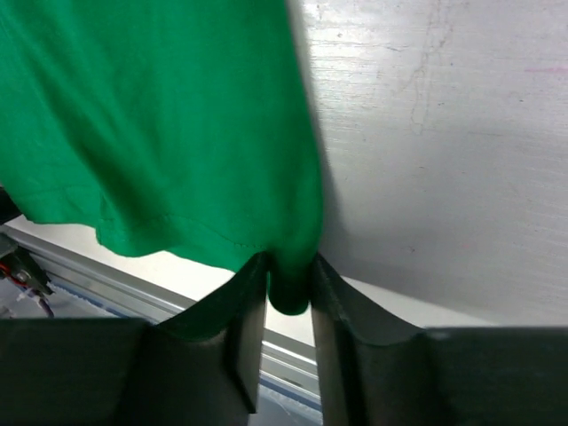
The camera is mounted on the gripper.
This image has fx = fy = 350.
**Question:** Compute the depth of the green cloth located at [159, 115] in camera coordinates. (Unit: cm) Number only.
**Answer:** 12.9

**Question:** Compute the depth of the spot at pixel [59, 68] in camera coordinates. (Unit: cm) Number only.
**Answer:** 13.5

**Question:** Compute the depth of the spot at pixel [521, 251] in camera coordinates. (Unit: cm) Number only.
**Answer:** 10.1

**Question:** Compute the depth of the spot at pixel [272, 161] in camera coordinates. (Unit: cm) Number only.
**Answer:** 11.7

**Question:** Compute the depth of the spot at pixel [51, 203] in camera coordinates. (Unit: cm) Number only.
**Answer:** 22.2

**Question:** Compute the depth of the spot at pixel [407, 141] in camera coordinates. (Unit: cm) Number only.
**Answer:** 9.6

